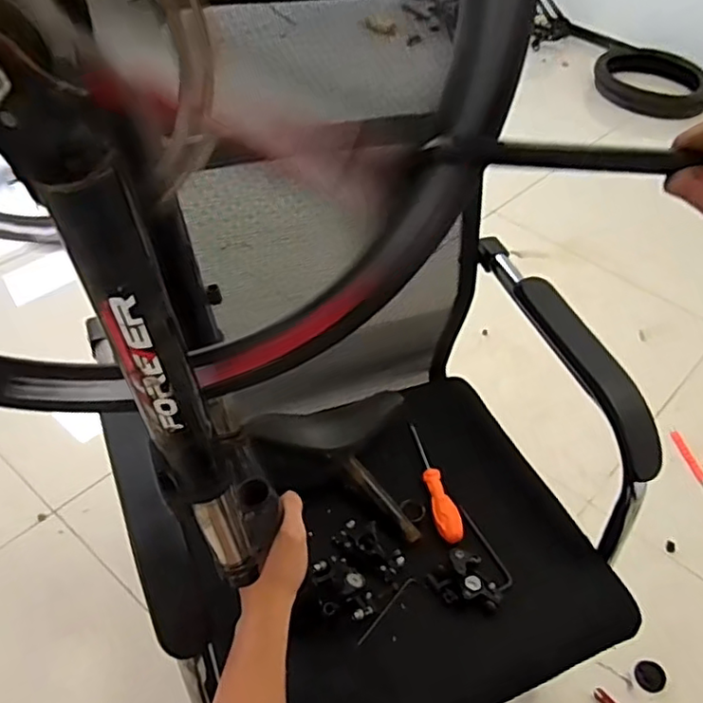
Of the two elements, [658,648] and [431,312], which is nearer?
[431,312]

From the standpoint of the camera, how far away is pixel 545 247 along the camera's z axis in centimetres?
198.4

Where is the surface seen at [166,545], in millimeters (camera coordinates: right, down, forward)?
(-158, 170, 518)

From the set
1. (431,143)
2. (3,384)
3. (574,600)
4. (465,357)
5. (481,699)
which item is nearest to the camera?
(431,143)

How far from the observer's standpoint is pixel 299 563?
50.6 centimetres

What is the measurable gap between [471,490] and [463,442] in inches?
3.03

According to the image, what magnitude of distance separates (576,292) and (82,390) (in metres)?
1.776

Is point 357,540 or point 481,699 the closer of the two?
point 481,699

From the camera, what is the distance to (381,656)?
0.630 m

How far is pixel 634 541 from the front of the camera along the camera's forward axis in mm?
1221

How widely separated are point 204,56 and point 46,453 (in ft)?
4.096

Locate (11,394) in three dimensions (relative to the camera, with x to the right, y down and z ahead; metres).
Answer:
(-0.200, 0.029, 0.373)

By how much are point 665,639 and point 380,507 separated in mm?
763

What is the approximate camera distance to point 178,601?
19.87 inches

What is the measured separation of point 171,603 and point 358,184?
1.222 ft

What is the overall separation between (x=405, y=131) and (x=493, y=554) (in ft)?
1.810

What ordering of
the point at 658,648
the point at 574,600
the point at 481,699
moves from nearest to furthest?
the point at 481,699, the point at 574,600, the point at 658,648

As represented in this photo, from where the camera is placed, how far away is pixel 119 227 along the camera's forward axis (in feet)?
0.821

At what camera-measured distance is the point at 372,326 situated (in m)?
0.917

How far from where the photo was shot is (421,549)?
713 millimetres

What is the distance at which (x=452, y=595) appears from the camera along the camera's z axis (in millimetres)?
666

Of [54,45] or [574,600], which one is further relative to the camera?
[574,600]

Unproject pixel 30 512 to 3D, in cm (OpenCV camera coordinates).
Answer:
(-64.2, 33.3, 122.7)
